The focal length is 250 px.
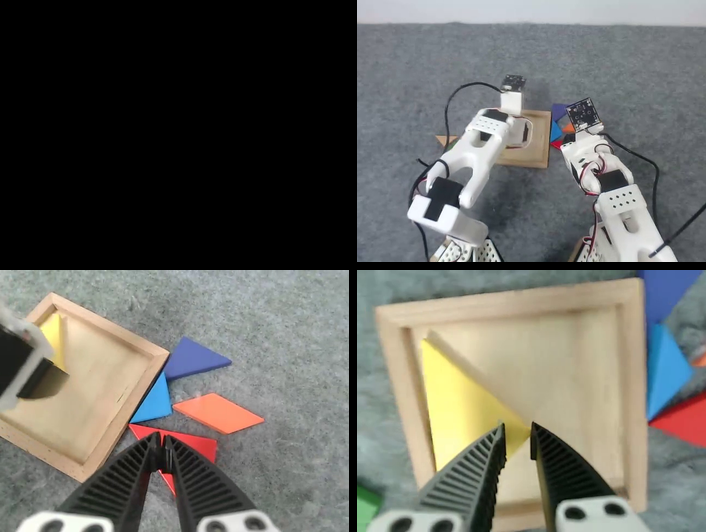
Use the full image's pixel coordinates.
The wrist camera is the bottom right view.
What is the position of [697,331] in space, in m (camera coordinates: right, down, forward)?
(0.078, -0.034, 0.116)

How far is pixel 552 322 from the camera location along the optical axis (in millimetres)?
114

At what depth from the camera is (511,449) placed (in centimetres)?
12.8

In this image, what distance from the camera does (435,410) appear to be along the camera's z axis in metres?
0.122

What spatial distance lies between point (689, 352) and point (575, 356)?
5.4cm

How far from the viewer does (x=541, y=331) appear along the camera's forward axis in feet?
0.378

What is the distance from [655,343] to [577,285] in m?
0.046

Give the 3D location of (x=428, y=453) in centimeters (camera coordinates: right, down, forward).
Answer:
(-5.4, 2.7, 12.9)

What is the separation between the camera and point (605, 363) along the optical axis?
0.388ft

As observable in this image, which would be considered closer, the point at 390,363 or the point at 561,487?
the point at 561,487

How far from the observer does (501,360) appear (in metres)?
0.119

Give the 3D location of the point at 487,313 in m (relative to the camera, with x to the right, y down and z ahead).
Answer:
(-0.021, -0.041, 0.113)

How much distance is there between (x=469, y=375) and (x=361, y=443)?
7.3 centimetres

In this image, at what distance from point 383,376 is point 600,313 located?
0.109 meters

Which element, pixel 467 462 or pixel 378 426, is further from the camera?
pixel 378 426

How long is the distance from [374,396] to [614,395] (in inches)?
4.72

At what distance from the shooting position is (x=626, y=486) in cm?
13.1

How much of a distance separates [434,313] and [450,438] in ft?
0.196

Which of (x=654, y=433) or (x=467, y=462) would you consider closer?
(x=467, y=462)

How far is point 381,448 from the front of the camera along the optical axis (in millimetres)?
134

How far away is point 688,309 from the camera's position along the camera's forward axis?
0.113 m
